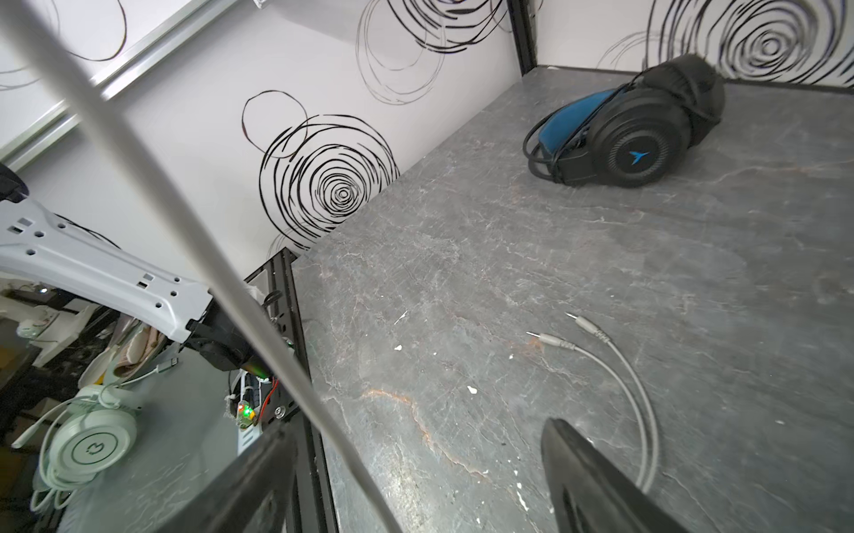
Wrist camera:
fingers to the plugs near x=552, y=340 forward along the gripper's pointing direction (millimetres) = 185
the black headset near x=637, y=134 left-right relation to gripper = right
the black headset near x=637, y=134 up/down from approach axis (gripper frame) (millimetres; positive means down) = -60
the plugs near x=552, y=340 side relative to gripper (left/right) = right
